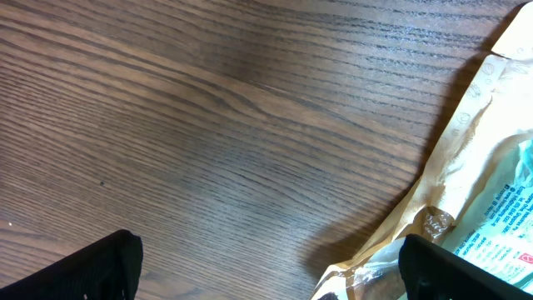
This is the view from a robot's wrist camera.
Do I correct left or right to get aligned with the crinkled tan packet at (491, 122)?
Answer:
right
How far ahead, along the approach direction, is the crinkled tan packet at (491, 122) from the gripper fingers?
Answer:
2.3 inches
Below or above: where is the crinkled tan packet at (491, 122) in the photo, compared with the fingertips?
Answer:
above
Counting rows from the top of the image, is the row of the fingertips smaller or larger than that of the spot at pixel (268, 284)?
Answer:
smaller
